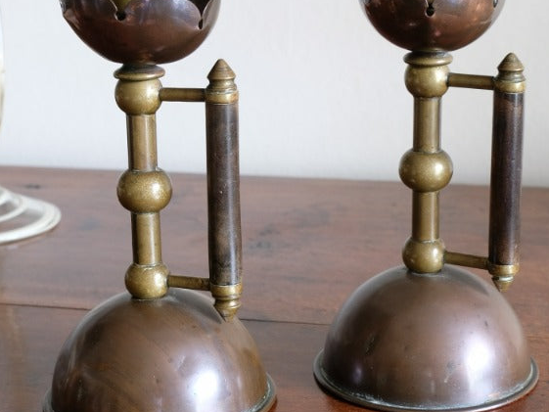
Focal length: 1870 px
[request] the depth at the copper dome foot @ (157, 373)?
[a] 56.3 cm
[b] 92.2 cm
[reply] b
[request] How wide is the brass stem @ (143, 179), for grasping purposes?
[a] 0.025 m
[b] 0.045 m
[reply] a
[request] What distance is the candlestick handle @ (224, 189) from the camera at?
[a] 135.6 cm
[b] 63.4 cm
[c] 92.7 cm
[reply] c
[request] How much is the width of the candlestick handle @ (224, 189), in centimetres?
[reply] 1.5 cm
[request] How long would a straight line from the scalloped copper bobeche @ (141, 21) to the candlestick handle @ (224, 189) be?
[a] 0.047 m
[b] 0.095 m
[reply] b
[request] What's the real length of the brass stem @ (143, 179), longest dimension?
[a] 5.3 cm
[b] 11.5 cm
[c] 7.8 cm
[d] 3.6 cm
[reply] b
